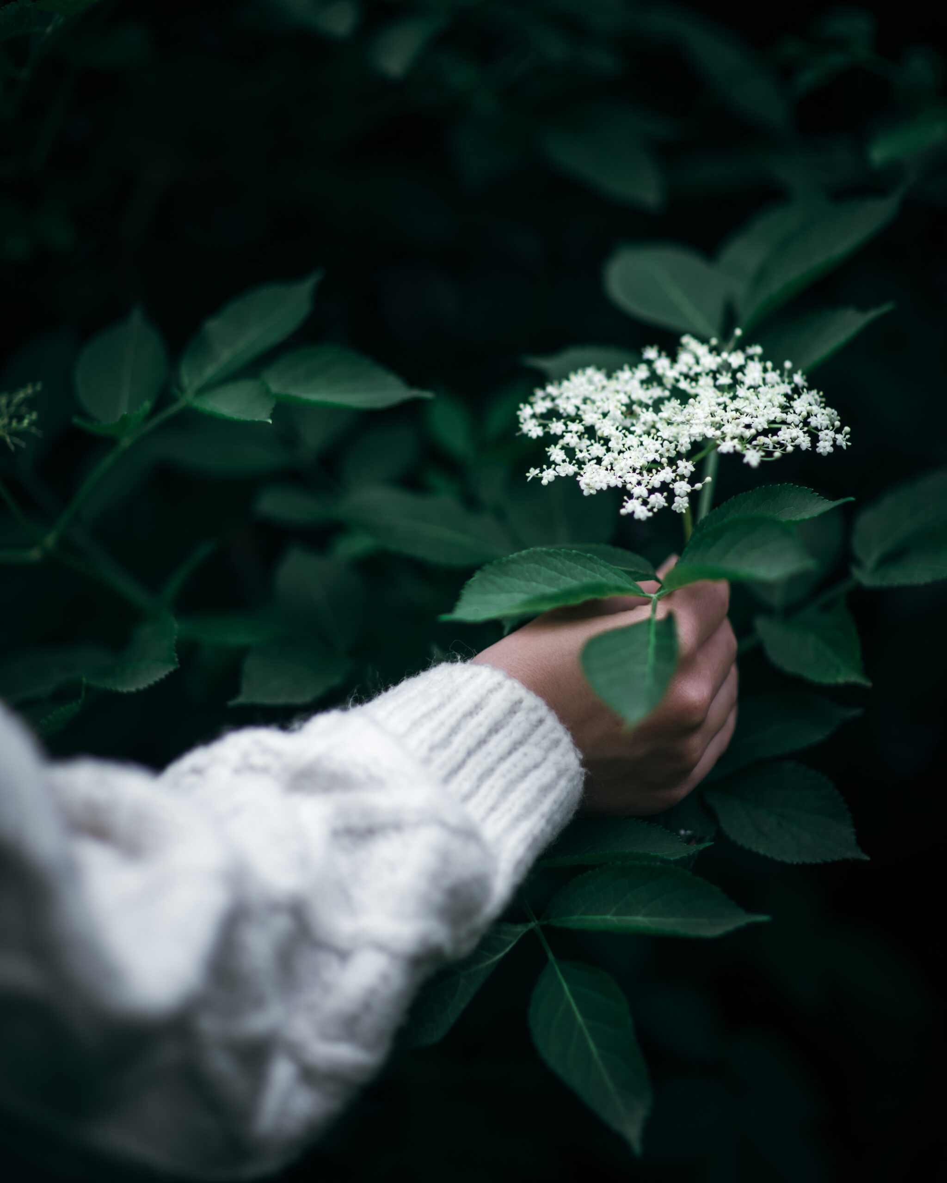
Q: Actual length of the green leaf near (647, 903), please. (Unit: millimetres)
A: Approx. 81 millimetres.
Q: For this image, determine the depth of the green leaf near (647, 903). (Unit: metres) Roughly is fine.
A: Approx. 0.39 metres.
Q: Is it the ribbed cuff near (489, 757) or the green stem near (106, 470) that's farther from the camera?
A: The green stem.
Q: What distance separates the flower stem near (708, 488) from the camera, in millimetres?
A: Approx. 486 millimetres.
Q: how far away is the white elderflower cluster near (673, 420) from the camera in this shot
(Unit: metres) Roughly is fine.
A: Approx. 0.43 metres.
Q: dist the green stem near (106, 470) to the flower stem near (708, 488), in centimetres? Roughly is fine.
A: Approx. 29 centimetres.
